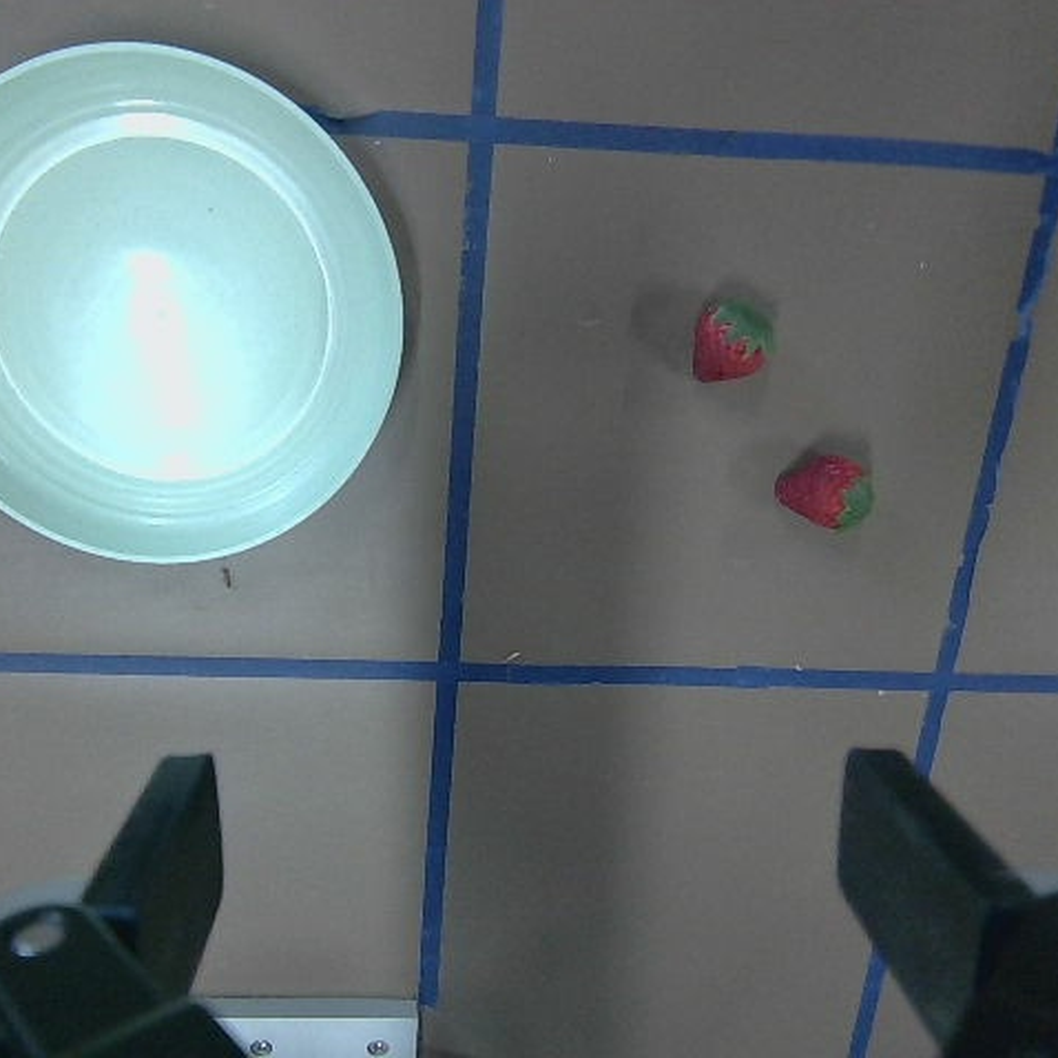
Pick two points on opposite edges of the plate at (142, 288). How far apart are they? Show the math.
True span ~ 19.6 cm
Opposite edges: (142, 45), (142, 561)
Span in the image = 561 - 45 = 516 px
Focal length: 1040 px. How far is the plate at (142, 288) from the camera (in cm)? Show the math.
Distance = focal length * true span / span in the image = 1040 * 19.6 / 516 = 39.5 cm
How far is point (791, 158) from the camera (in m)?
0.415
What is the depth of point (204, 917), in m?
0.136
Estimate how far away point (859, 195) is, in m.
0.421
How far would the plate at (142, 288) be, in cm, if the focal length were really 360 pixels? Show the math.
Distance = focal length * true span / span in the image = 360 * 19.6 / 516 = 13.7 cm
